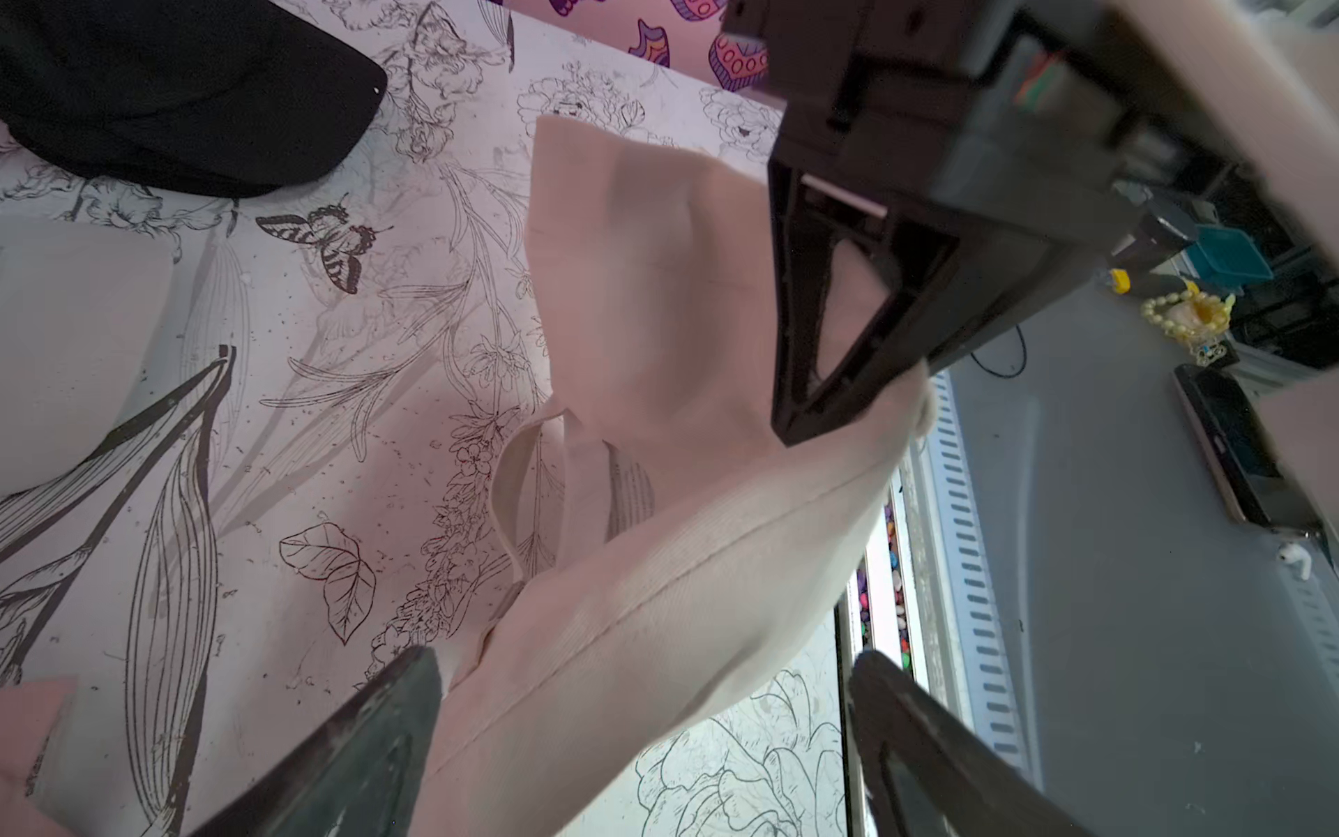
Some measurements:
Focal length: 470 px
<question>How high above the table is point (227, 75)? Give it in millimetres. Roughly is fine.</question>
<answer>51</answer>
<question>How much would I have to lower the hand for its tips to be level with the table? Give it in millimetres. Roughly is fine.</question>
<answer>202</answer>
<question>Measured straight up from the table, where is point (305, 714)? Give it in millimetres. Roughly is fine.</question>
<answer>0</answer>
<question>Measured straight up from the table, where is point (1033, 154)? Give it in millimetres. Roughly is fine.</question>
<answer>271</answer>
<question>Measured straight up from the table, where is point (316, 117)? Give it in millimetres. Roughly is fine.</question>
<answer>33</answer>
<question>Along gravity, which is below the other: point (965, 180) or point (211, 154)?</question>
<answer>point (211, 154)</answer>
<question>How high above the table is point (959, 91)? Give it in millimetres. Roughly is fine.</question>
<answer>275</answer>
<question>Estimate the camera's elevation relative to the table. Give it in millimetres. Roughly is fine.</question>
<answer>306</answer>
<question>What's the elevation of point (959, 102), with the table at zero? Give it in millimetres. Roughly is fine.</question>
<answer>274</answer>
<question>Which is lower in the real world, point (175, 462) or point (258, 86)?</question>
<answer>point (175, 462)</answer>
